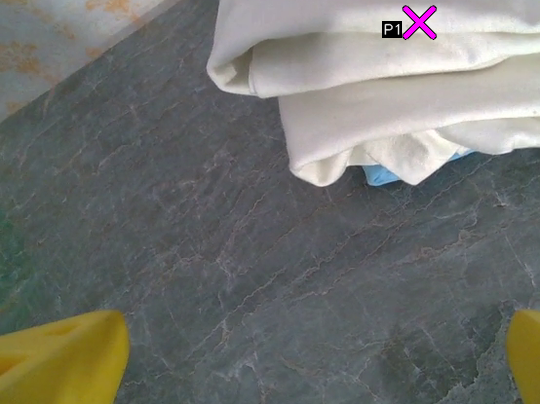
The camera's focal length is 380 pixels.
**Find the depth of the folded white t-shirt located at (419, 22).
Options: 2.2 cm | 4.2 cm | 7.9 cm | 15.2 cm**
15.2 cm

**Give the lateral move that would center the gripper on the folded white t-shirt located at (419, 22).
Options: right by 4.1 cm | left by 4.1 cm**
right by 4.1 cm

